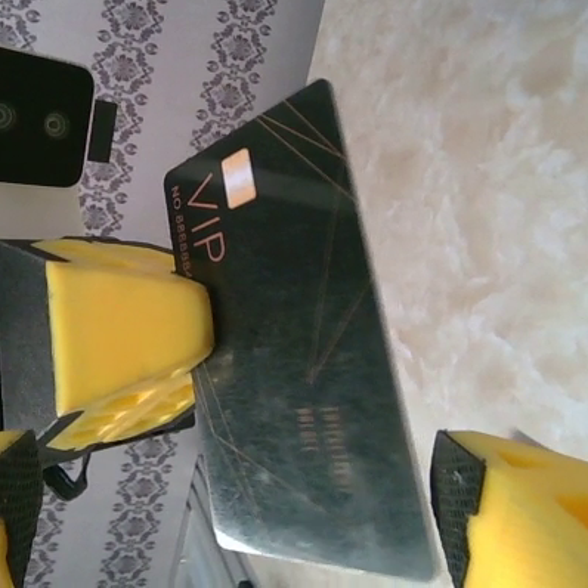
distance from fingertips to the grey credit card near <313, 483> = 2cm
